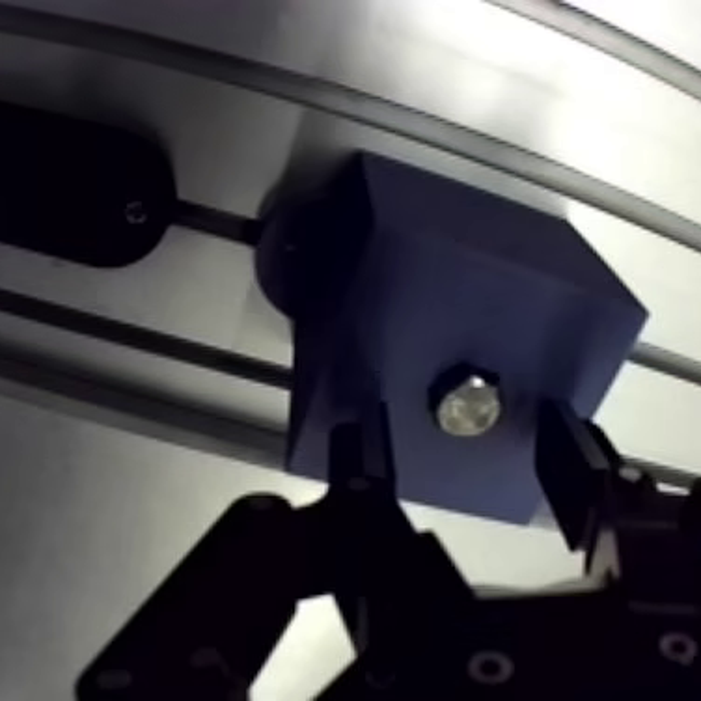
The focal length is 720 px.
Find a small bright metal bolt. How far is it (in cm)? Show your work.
Position in the image: (467, 405)
Edges: (435, 413), (499, 399)
Apparent span = sqrt((499 - 435)^2 + (413 - 399)^2) = 66 px
Physical span ≈ 1.7 cm
Distance = focal length * physical span / apparent span = 720 * 1.7 / 66 = 18.5 cm
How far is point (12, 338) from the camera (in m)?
0.251
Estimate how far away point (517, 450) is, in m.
0.190
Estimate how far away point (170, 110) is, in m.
0.211
